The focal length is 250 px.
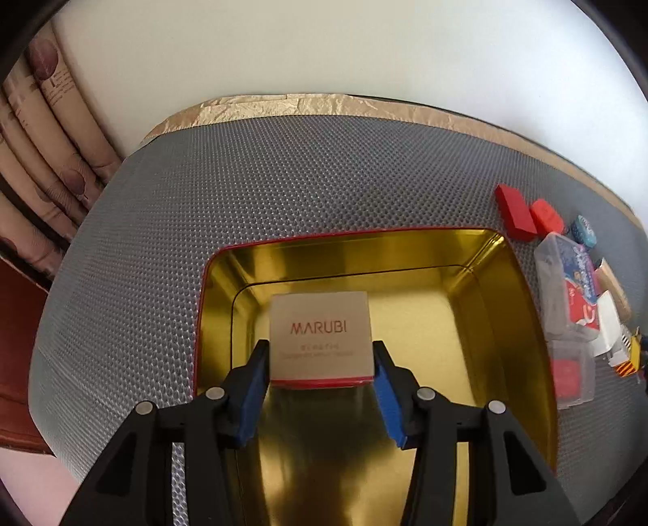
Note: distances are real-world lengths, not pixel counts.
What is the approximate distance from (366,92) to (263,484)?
1.610ft

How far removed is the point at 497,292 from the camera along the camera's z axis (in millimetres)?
133

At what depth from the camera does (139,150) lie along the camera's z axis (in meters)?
0.31

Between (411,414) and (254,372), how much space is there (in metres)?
0.06

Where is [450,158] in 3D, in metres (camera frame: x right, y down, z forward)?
(0.149, -0.137, 0.231)

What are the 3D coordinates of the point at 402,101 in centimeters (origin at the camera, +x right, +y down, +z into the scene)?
(13.1, -28.1, 30.3)

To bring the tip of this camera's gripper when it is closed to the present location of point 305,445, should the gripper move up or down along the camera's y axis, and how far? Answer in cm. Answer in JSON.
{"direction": "down", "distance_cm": 6.7}

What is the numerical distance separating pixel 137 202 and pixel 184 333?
202mm

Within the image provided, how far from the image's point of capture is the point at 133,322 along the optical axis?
174 mm

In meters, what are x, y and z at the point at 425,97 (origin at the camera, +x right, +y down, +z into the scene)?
(0.172, -0.295, 0.296)

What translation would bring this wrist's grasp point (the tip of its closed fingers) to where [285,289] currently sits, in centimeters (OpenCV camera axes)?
(-2.2, -2.8, 3.1)

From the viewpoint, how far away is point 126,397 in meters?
0.14

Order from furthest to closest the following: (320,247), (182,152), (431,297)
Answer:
(182,152) → (431,297) → (320,247)

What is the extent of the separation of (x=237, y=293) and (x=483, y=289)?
6.55 inches

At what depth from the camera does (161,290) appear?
0.18 meters

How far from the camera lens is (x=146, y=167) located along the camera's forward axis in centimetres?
27.5

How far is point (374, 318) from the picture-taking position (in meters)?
0.16

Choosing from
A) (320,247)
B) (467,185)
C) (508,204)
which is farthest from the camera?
(467,185)

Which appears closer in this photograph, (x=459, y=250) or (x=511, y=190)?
(x=459, y=250)

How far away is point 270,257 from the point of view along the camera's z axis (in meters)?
0.14

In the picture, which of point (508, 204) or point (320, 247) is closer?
point (320, 247)

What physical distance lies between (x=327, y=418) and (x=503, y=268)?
0.14 meters

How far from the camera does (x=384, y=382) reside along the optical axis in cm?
8.7

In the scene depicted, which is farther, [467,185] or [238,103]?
[238,103]

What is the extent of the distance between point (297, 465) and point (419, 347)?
11.0cm

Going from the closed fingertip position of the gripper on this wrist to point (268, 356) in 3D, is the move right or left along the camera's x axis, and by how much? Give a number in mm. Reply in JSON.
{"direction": "left", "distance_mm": 22}

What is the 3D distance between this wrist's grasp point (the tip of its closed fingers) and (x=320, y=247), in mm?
53
